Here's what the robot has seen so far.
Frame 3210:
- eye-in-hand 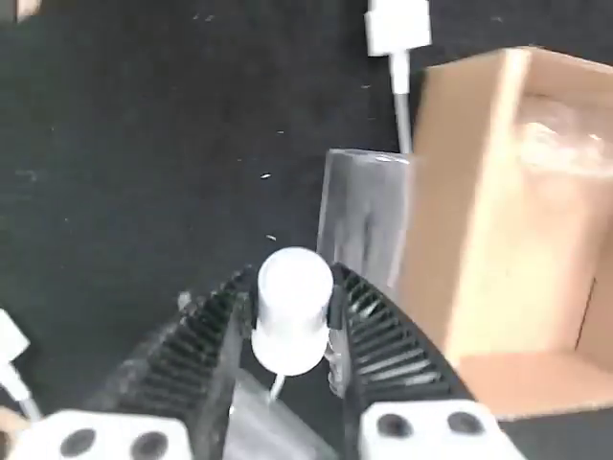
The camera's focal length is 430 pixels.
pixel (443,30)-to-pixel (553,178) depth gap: 3.5 centimetres
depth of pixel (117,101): 17.0 centimetres
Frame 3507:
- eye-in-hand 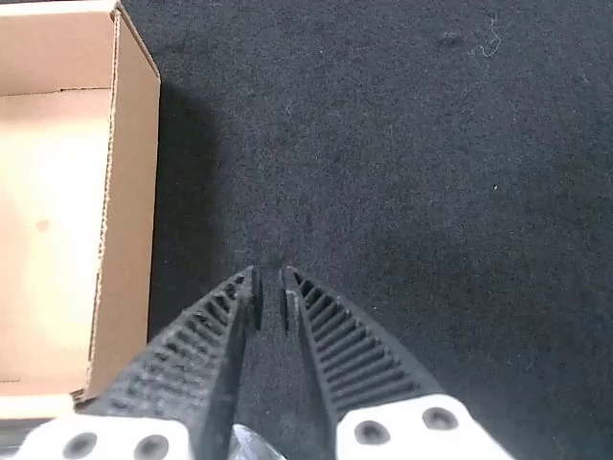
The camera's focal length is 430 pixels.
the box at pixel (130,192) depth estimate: 17.6 centimetres
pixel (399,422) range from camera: 7.7 centimetres
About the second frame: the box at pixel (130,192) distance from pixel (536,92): 19.3 centimetres
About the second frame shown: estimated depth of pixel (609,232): 19.1 centimetres
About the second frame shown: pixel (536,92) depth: 21.1 centimetres
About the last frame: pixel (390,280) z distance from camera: 19.2 centimetres
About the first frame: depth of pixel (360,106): 20.0 centimetres
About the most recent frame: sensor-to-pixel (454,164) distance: 20.4 centimetres
